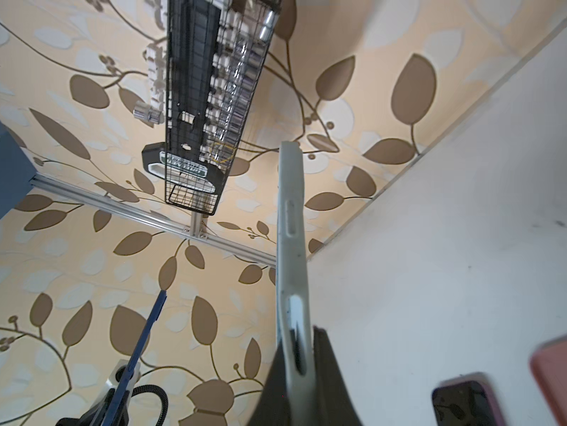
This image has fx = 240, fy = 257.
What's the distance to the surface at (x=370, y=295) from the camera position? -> 0.472 m
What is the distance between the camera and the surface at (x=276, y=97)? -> 0.457 m
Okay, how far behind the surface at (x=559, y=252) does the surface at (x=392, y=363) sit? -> 0.155 m
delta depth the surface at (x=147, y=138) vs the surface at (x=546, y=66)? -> 0.347 m
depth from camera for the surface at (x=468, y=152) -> 0.345 m
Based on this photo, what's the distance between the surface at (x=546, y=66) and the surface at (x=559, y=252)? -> 0.225 m
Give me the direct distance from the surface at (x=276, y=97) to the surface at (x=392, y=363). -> 0.473 m
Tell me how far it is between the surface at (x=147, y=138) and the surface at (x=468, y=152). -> 0.681 m
